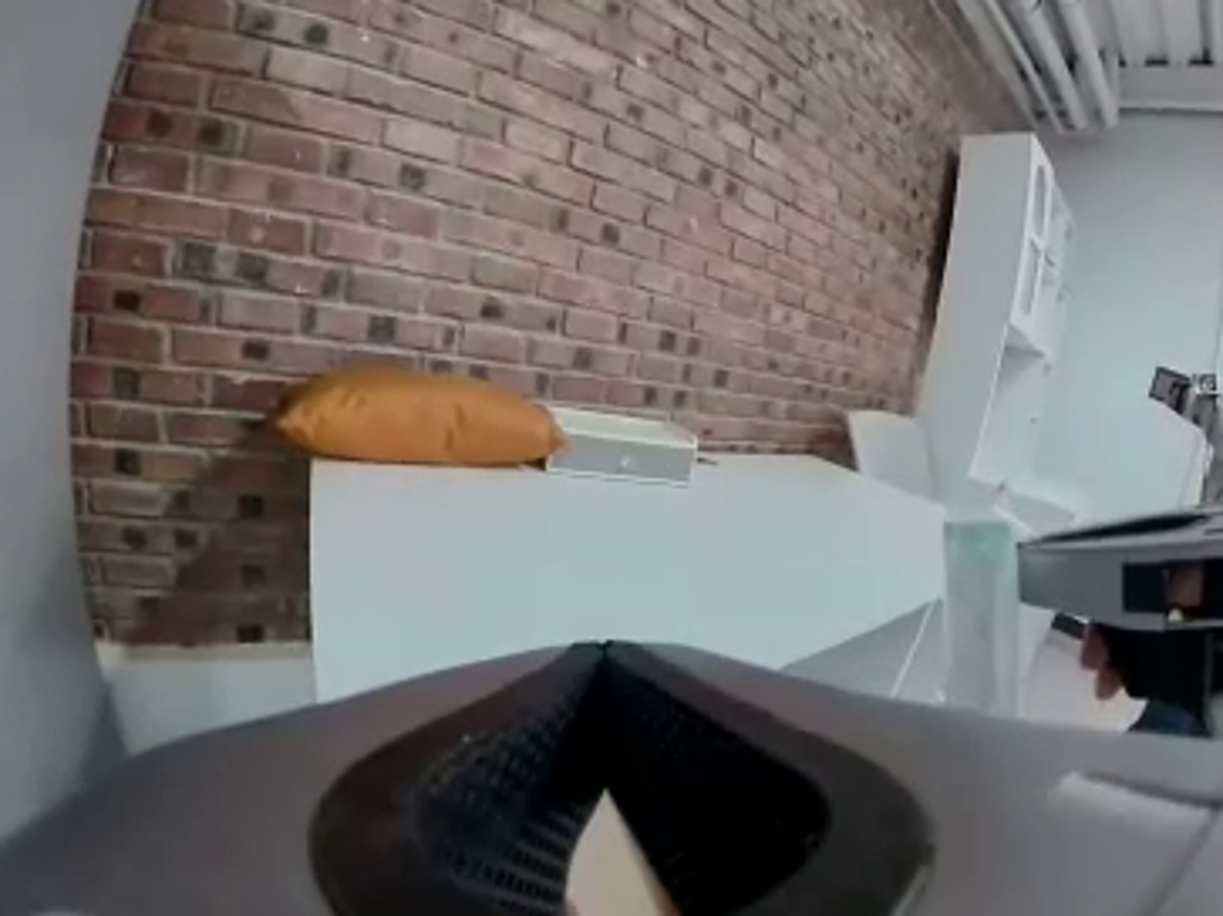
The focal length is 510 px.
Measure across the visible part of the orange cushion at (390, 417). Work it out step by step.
Real size ~ 35.7 cm
Edges: (281, 413), (554, 423)
Size in pixels = sqrt((554 - 281)**2 + (423 - 413)**2) = 273 px
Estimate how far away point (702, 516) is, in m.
0.726
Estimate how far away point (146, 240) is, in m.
0.530
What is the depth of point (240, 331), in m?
0.630
